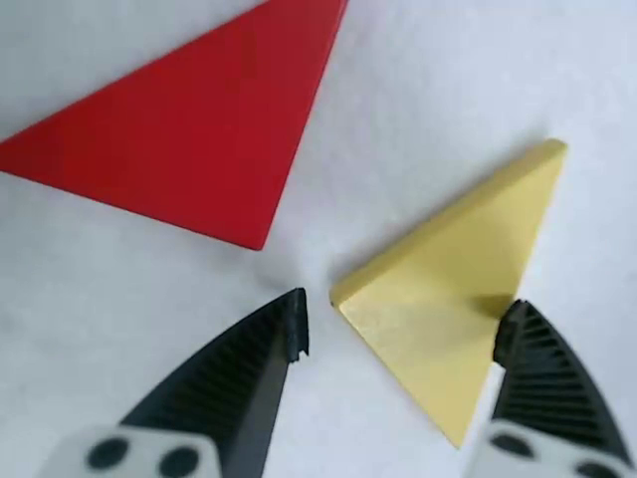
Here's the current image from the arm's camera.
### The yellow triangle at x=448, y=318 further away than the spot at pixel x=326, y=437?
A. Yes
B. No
B. No

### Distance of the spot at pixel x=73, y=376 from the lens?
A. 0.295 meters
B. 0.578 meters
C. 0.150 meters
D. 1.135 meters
C. 0.150 meters

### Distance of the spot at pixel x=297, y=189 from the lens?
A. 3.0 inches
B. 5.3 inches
B. 5.3 inches

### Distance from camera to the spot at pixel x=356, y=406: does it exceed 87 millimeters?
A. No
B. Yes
B. Yes

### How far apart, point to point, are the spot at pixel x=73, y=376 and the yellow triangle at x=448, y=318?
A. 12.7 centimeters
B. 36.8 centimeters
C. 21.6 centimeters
A. 12.7 centimeters

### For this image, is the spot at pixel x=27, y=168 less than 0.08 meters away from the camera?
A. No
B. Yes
A. No

